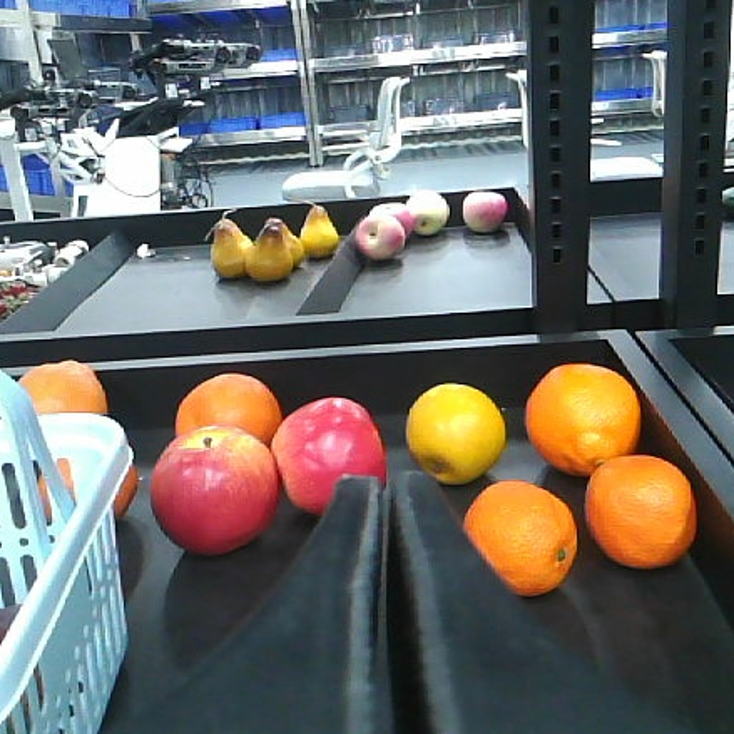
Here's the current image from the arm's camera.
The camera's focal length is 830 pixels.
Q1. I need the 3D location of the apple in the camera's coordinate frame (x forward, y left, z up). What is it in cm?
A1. [58.4, 12.6, -10.9]

